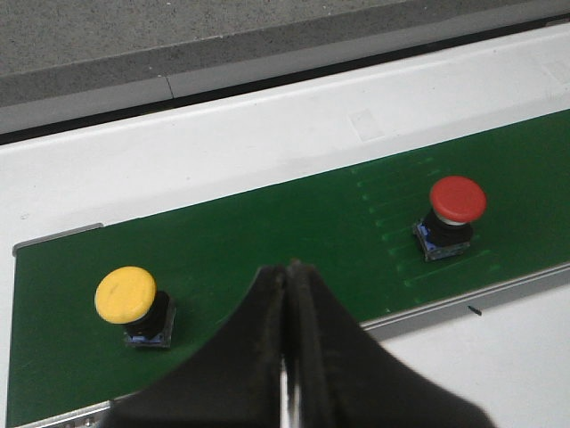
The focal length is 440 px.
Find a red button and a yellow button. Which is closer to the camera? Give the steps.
Red button: pixel (453, 215), depth ≈ 31.7 cm
Yellow button: pixel (130, 304), depth ≈ 28.7 cm
Depths: 28.7 < 31.7
Closer to the camera: yellow button
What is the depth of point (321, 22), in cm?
51.0
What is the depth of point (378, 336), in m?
0.400
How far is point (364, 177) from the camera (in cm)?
41.1
